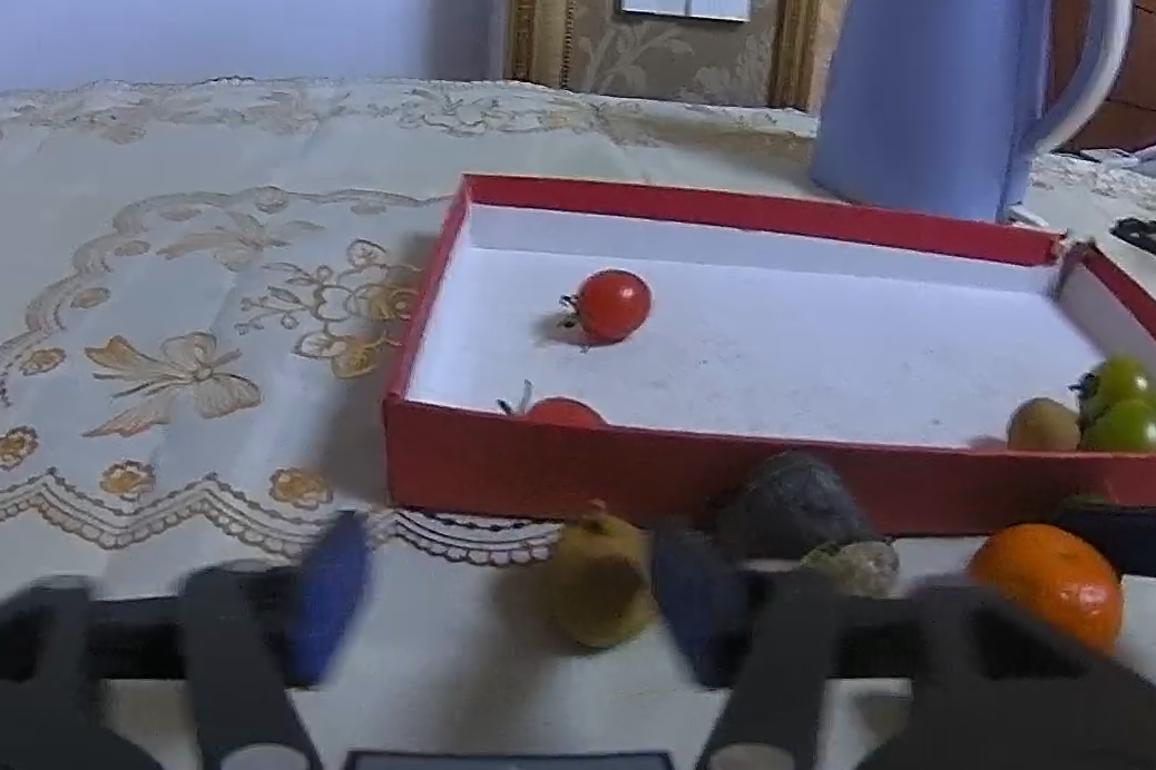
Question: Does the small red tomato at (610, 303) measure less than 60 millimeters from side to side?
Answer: yes

